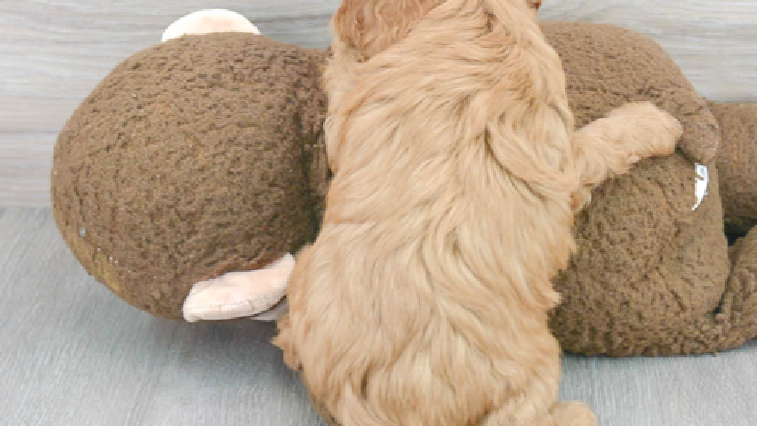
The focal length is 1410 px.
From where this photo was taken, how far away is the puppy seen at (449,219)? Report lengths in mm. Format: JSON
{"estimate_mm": 594}
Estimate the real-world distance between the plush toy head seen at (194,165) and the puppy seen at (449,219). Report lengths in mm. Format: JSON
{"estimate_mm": 134}
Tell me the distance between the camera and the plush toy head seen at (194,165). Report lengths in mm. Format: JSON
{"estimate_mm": 654}
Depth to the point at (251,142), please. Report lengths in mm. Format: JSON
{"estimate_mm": 661}
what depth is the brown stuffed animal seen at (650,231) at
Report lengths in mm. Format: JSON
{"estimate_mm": 676}
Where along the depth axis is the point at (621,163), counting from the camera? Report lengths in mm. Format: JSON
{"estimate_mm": 656}
